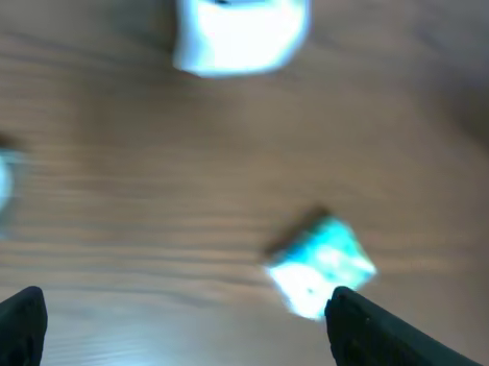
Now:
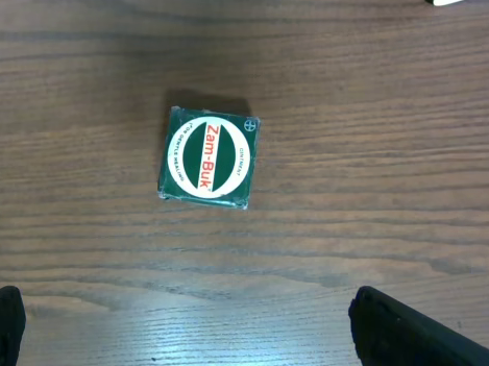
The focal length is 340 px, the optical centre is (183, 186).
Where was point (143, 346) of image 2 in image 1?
out of view
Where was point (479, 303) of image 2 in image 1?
[220, 332]
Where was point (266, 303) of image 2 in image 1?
hidden
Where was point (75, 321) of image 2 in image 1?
out of view
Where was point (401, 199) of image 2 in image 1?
[162, 238]
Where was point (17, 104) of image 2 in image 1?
out of view
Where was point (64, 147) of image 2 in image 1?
out of view
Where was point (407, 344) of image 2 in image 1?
on the gripper
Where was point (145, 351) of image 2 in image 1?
out of view
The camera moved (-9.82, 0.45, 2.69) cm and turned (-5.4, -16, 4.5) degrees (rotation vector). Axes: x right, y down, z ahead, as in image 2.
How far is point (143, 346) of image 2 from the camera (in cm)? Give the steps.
In image 1: out of view, so can't triangulate
Depth by eye ≈ 25.5 cm
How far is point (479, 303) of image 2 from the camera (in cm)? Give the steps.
In image 1: (220, 332)
Lens distortion: small
Corrected for the turn = (220, 332) rotated by (5.4, 16, -4.5) degrees = (329, 298)
Shift in x = 329 − 479 = -150 px
Pixels from centre = 329 − 183 = 146 px
Depth = (focal length × move right − pixels from centre × move ahead) / shift = (340 × (-9.82) − 146 × 2.69) / (-150) = (-3338.8 − 392.74) / (-150) = -3731.54 / (-150) = 24.9 cm
